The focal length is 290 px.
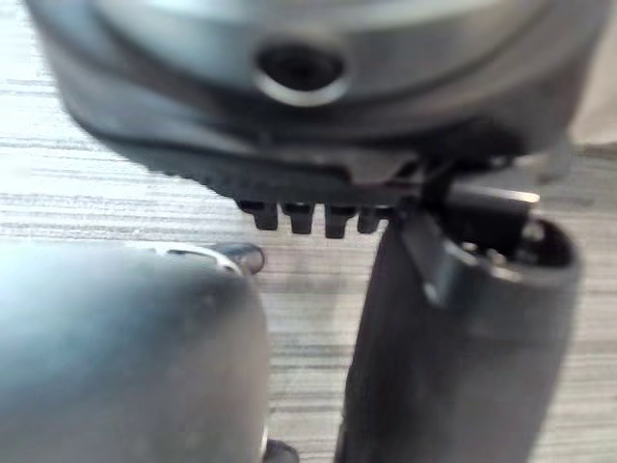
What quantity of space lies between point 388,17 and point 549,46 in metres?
0.031

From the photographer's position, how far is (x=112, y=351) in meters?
0.082

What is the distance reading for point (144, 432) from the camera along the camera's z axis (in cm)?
7.8

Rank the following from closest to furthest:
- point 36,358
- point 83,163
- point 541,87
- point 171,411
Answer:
1. point 541,87
2. point 36,358
3. point 171,411
4. point 83,163

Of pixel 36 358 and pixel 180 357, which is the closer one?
pixel 36 358

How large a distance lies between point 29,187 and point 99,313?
0.596m

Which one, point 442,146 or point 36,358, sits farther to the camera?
point 36,358

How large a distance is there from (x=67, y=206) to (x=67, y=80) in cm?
59.0

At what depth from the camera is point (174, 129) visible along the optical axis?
4.9 centimetres

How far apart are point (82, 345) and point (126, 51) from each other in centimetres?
7.5

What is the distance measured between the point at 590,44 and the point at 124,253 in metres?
0.148

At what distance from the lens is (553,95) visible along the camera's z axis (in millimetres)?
49

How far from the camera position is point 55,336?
76 millimetres

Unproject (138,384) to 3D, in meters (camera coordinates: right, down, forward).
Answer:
(-0.053, 0.040, 0.083)

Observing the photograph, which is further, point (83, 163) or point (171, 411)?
point (83, 163)

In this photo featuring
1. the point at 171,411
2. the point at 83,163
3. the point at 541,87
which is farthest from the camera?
the point at 83,163

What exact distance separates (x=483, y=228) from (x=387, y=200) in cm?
2.1

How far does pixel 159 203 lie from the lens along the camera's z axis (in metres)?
0.504

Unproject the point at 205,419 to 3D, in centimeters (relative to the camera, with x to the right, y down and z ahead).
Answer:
(-4.2, 6.3, 10.4)

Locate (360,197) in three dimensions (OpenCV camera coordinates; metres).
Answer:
(0.009, -0.011, 0.064)

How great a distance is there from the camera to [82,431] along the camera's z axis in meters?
0.064

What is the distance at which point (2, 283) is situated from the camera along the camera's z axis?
8.7 centimetres

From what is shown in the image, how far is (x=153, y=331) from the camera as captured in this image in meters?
0.097
